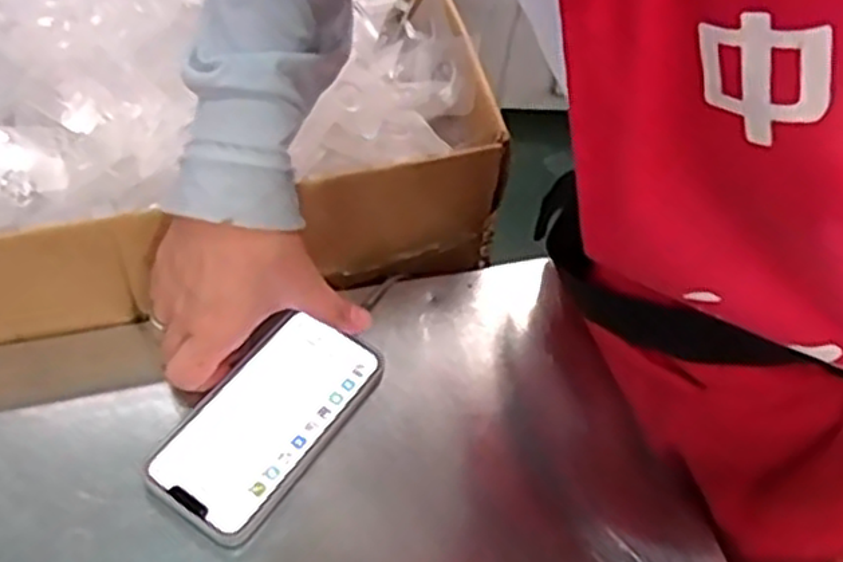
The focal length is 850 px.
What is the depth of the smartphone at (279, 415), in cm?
50.4
